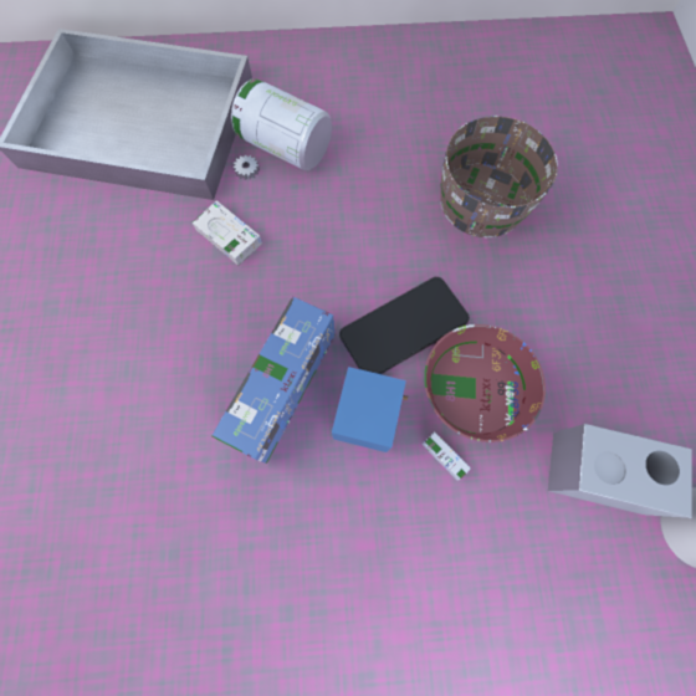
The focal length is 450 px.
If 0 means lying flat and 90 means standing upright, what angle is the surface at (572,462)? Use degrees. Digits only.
90
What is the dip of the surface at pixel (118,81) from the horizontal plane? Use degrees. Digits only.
0
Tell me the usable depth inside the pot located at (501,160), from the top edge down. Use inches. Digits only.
2.8
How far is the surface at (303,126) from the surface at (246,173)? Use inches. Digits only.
4.1
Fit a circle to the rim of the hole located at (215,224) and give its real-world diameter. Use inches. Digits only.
0.8
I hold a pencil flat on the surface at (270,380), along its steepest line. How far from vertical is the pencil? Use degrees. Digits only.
90
